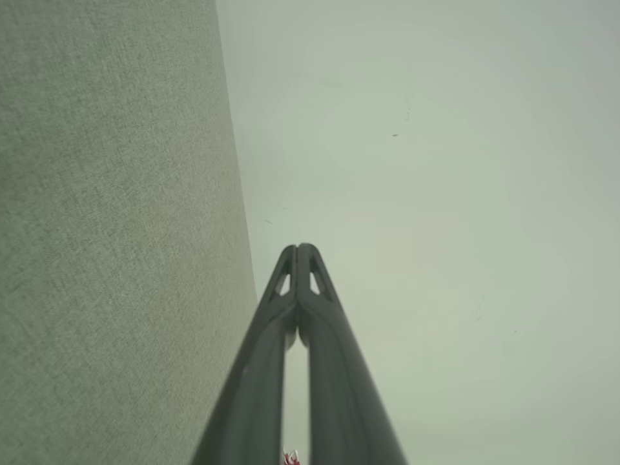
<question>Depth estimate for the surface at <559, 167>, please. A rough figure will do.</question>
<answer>Approx. 46 centimetres</answer>
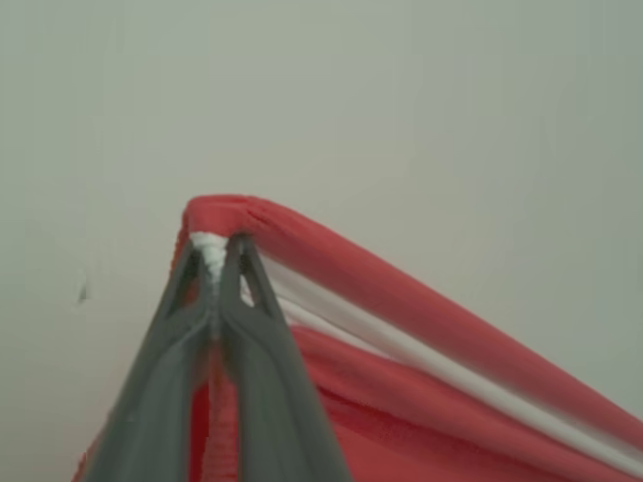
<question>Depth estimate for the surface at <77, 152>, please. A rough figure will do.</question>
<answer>Approx. 28 centimetres</answer>
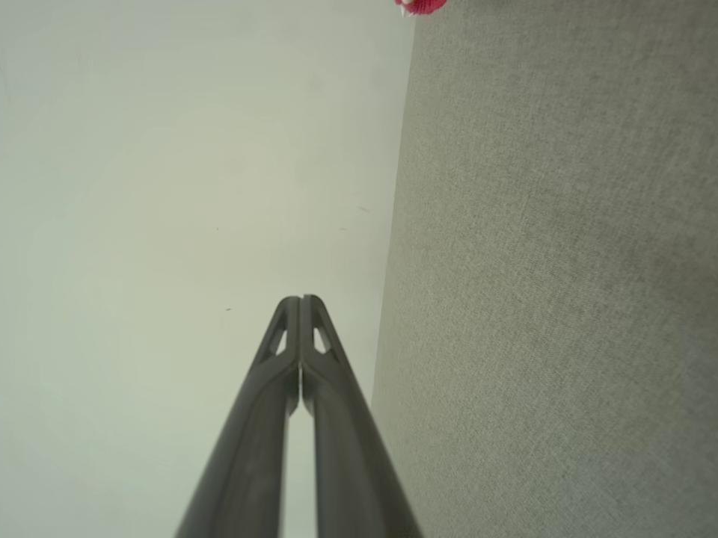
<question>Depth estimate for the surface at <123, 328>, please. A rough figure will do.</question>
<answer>Approx. 49 centimetres</answer>
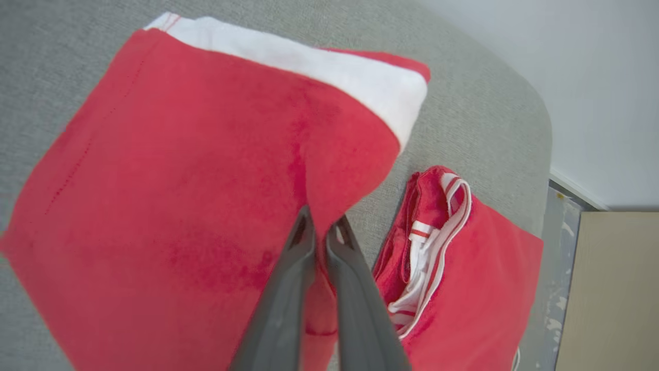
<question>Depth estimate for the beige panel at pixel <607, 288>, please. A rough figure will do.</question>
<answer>Approx. 74 centimetres</answer>
